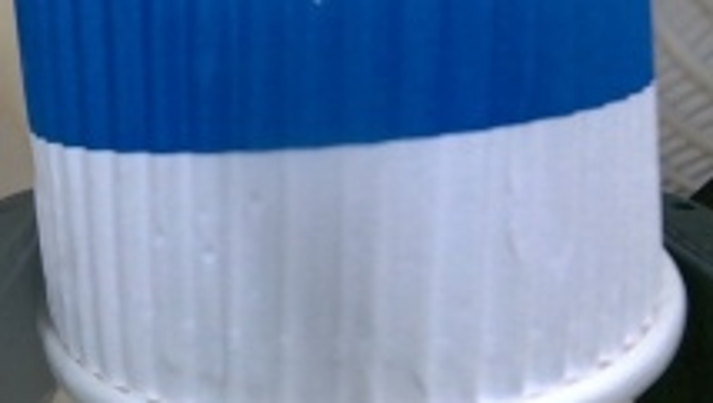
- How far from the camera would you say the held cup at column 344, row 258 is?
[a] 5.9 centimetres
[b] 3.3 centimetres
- a
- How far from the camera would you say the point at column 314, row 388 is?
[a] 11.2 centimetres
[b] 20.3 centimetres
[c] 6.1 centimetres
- c
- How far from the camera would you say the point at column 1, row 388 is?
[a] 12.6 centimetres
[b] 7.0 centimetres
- b
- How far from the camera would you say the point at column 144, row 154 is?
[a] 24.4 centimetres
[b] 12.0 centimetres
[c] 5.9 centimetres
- c
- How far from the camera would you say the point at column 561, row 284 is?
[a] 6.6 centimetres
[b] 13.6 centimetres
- a
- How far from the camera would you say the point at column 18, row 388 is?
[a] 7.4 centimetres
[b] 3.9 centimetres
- a
